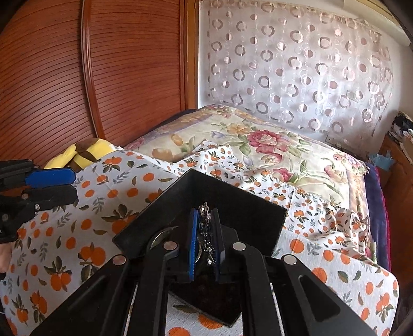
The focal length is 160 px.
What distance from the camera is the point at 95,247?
0.540 ft

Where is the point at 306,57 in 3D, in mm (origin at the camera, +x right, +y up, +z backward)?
(1039, 1155, -1183)

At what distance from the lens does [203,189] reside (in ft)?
0.661

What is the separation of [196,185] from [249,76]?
1.897 metres

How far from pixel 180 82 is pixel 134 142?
60.4 cm

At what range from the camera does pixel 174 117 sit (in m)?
1.125

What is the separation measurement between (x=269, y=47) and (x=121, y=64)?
153.1 centimetres

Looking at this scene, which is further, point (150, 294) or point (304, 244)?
point (304, 244)

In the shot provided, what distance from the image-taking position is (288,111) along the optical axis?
5.361 ft

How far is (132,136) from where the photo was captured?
0.925m

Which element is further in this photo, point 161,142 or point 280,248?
point 161,142

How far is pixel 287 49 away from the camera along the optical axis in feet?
4.098

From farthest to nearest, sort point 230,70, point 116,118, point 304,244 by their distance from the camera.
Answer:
point 230,70, point 116,118, point 304,244

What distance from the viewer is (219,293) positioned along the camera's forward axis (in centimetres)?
13.2

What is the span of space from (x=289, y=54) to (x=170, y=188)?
6.170ft

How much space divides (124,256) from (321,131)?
2.025 metres

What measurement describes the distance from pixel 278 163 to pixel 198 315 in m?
0.774

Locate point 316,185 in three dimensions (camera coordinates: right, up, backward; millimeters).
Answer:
(515, -74, -647)

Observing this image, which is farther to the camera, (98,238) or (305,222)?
(305,222)

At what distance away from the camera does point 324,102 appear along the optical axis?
4.349 ft

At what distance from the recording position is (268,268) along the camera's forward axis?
68 millimetres

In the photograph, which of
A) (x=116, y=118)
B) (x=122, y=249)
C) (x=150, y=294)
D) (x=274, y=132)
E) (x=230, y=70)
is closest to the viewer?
(x=150, y=294)

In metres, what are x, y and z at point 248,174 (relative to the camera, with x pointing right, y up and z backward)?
(0.174, -0.026, -0.665)
